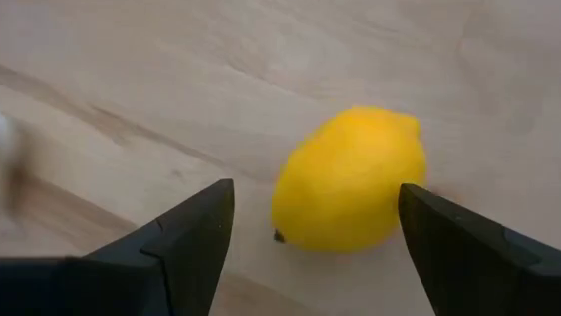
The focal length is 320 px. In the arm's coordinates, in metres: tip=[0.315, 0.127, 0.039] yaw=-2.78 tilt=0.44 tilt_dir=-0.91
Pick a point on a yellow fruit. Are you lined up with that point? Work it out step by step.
Yellow fruit: pixel (346, 170)
Spot straight below the gripper: (321, 192)
Offset right in the picture ≈ 0.009 m
Offset up in the picture ≈ 0.007 m
Picture right, in the arm's axes = (cos(yaw), sin(yaw)) = (cos(-2.78), sin(-2.78)) = (-0.935, -0.354)
Picture up, in the arm's axes = (-sin(yaw), cos(yaw)) = (0.354, -0.935)
Move = offset right · picture right + offset up · picture up = 0.009 · (-0.935, -0.354) + 0.007 · (0.354, -0.935) = (-0.006, -0.010) m
New position = tip + move = (0.315, 0.127) + (-0.006, -0.010) = (0.309, 0.117) m
Length of the move = √((-0.006)² + (-0.010)²) = 0.012 m
Lined up (within 0.02 m)? 0.012 < 0.02, so yes
